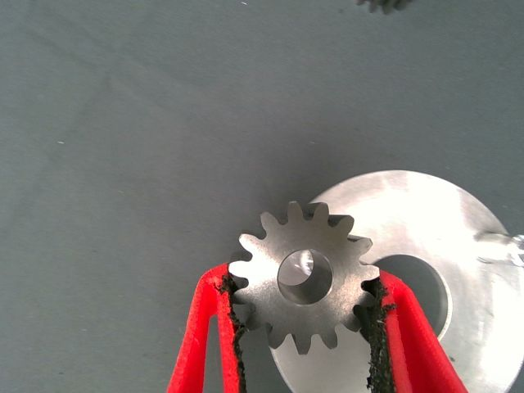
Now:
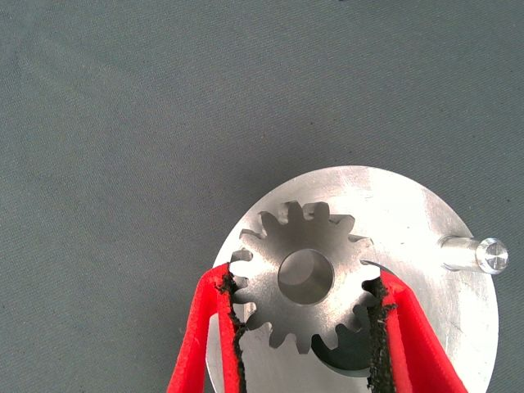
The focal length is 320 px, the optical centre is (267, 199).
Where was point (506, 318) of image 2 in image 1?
out of view
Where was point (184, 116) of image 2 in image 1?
[245, 125]
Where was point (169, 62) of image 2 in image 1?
[232, 77]
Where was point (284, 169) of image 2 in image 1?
[332, 171]
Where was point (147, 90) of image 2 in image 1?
[214, 102]
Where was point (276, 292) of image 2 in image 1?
moved
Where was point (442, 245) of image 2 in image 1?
[477, 240]
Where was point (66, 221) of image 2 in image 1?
[150, 215]
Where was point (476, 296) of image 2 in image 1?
[509, 286]
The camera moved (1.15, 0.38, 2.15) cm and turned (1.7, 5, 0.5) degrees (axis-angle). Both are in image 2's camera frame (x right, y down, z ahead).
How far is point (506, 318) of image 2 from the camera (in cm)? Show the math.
Match in image 1: out of view, so can't triangulate
Depth ≈ 15.1 cm
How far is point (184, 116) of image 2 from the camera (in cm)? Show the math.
Match in image 1: (245, 125)
Lens distortion: small
Corrected for the turn = (245, 125) rotated by (-1.7, -5, -0.5) degrees = (216, 135)
Parallax in x = 216 − 184 = 32 px
Pixels from centre = 216 − 267 = -51 px
Depth = (focal length × move right − pixels from centre × move ahead) ÷ parallax = (320 × 1.15 − (-51) × 2.15) ÷ 32 = (368 − (-109.65)) ÷ 32 = 477.65 ÷ 32 = 14.9 cm
